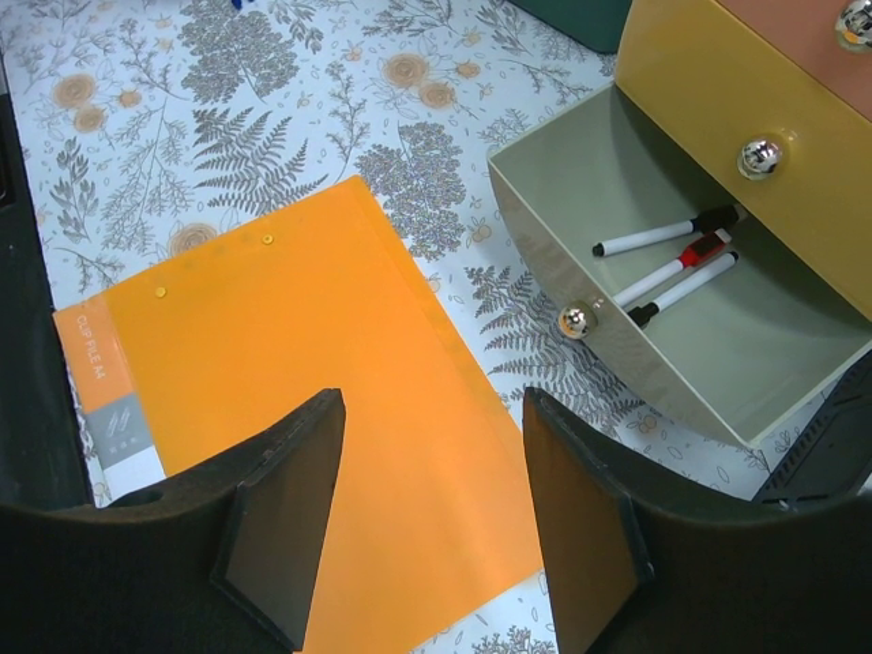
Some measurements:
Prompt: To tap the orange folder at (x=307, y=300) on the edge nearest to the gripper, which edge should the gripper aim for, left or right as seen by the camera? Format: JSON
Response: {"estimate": "right"}

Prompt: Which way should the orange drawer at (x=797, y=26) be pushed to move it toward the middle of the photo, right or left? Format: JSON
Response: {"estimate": "left"}

